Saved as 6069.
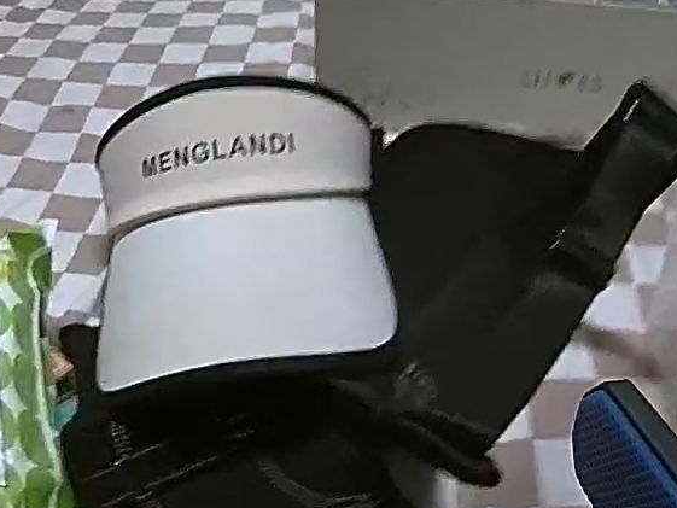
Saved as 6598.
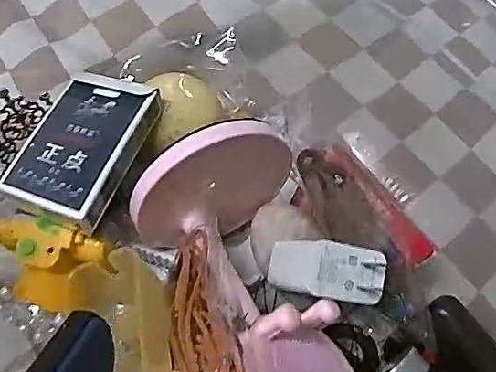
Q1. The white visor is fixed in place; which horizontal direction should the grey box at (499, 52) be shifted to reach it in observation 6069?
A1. left

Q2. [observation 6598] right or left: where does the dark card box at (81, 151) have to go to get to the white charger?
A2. right

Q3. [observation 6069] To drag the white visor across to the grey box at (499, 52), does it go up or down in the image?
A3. up

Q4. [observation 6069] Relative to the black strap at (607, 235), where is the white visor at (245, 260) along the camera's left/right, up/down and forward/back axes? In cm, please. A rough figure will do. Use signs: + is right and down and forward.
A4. [-14, 2, 8]

